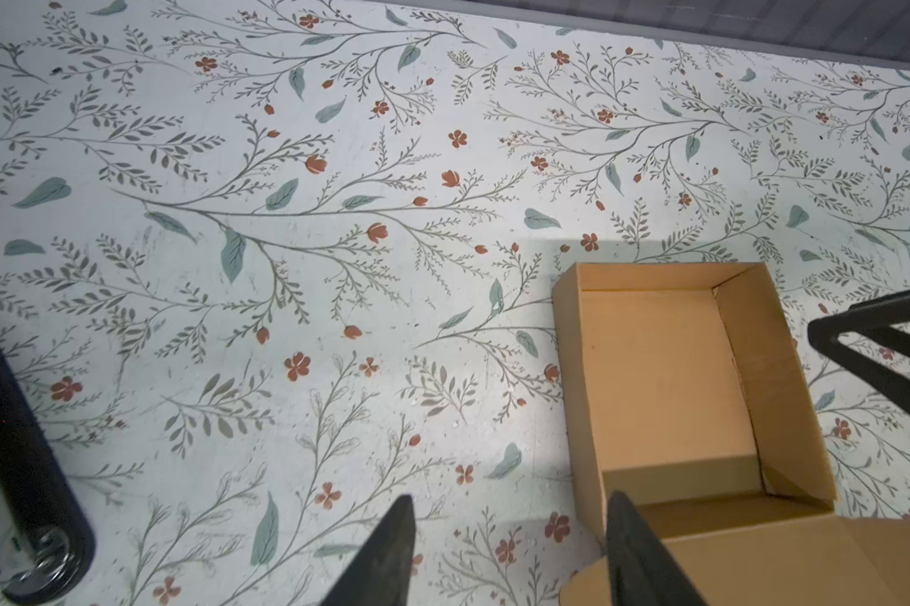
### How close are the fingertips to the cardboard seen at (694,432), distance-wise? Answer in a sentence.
The cardboard seen at (694,432) sits 24.2 centimetres from the gripper's fingertips.

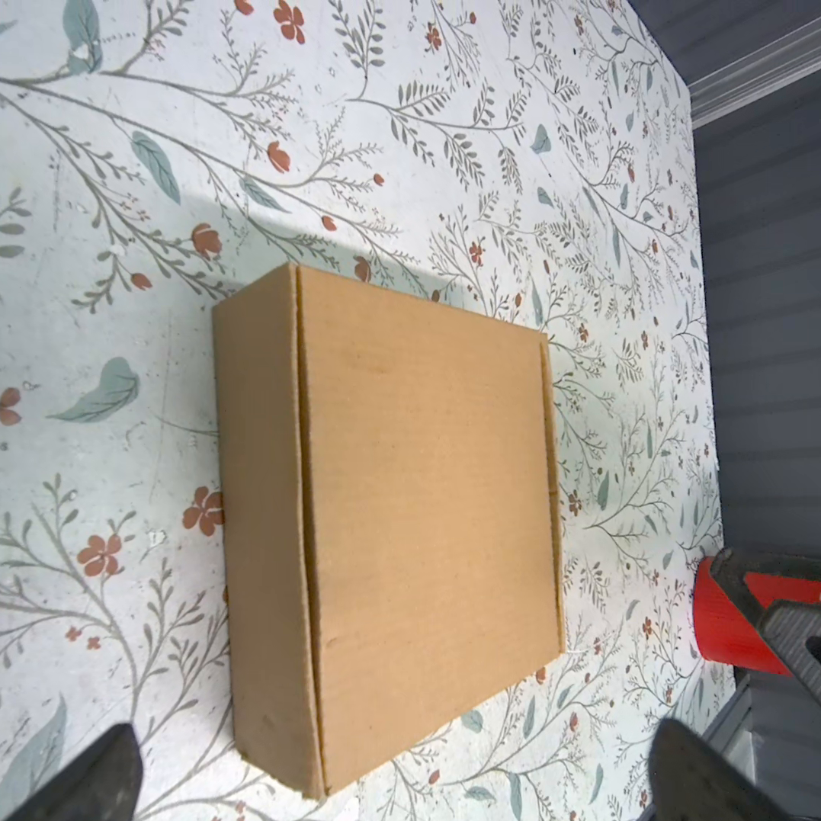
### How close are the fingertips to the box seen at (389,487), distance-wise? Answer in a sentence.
The box sits 9.4 centimetres from the gripper's fingertips.

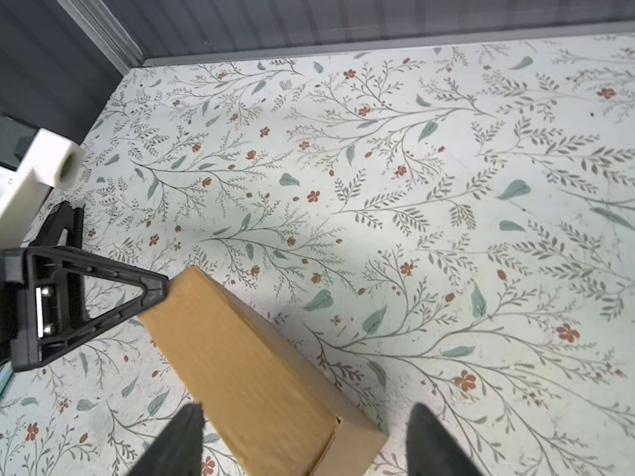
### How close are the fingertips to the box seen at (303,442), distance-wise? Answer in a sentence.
The box sits 10.1 centimetres from the gripper's fingertips.

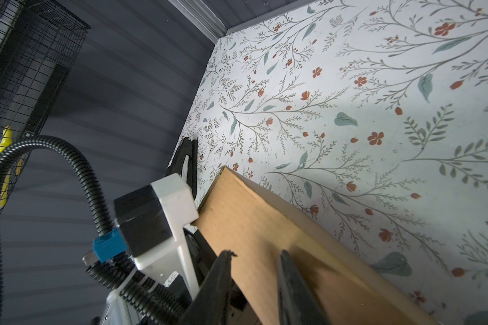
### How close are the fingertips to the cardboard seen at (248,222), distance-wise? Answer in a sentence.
The cardboard sits 2.2 centimetres from the gripper's fingertips.

